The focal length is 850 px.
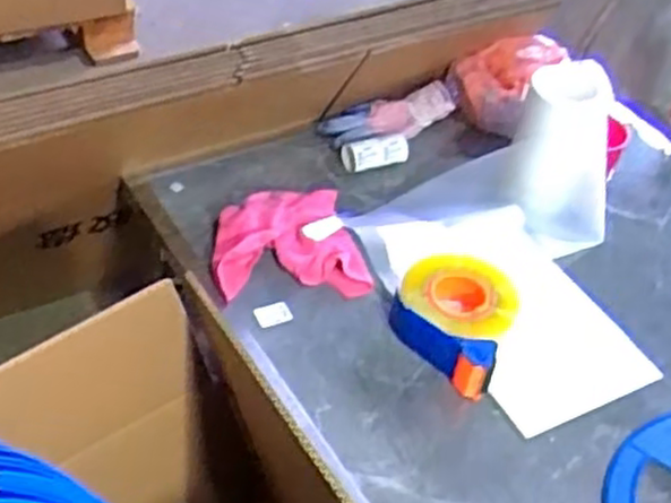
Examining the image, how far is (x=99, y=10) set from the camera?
1.959m

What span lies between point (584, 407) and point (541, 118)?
382 mm

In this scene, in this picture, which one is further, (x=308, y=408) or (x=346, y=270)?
(x=346, y=270)

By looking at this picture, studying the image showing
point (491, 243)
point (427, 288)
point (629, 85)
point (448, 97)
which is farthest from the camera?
point (629, 85)

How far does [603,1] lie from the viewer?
1833 millimetres

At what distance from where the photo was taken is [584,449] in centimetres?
89.8

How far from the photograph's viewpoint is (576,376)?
969mm

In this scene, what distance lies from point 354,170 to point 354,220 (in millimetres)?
127

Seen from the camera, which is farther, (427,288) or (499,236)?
(499,236)

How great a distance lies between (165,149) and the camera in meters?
1.135

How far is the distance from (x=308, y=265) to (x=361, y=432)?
23.1 centimetres

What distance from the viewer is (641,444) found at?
2.991ft

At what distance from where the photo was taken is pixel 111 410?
0.847 m

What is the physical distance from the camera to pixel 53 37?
2091mm

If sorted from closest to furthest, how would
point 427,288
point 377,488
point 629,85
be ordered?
point 377,488 → point 427,288 → point 629,85

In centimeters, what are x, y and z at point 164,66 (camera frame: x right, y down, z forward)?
(-21.6, -23.4, 108.0)

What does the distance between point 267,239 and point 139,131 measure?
208mm

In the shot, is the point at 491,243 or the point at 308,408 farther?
the point at 491,243

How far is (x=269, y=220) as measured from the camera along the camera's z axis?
3.449 feet

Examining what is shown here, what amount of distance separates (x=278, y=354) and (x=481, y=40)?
0.568 metres

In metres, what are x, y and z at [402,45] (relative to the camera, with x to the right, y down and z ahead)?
(0.089, -0.276, 1.156)

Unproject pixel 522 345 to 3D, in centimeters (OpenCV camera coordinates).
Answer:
(21.5, 10.8, 98.6)

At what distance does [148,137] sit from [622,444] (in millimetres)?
671
